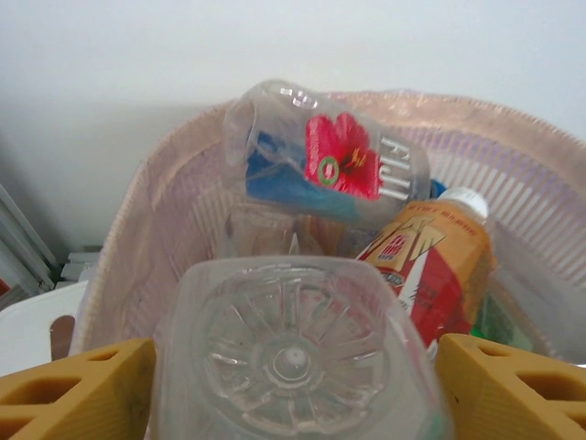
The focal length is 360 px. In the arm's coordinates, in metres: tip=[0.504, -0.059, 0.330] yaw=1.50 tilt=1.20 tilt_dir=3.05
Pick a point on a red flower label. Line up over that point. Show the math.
Red flower label: at (341, 163)
Spot straight below the gripper: (296, 354)
Error right in the picture ≈ 0.024 m
Error up in the picture ≈ 0.106 m
Picture right, in the arm's axes = (cos(yaw), sin(yaw)) = (cos(1.50), sin(1.50)) = (0.071, 0.997)
Picture up, in the arm's axes = (-sin(yaw), cos(yaw)) = (-0.997, 0.071)
Move = error right × picture right + error up × picture up = 0.024 × (0.071, 0.997) + 0.106 × (-0.997, 0.071) = (-0.104, 0.031) m
Target = tip + move = (0.504, -0.059) + (-0.104, 0.031) = (0.400, -0.028) m
Length of the move = √((-0.104)² + 0.031²) = 0.109 m
Lined up before the move (within 0.02 m)? 0.109 ≥ 0.02, so no
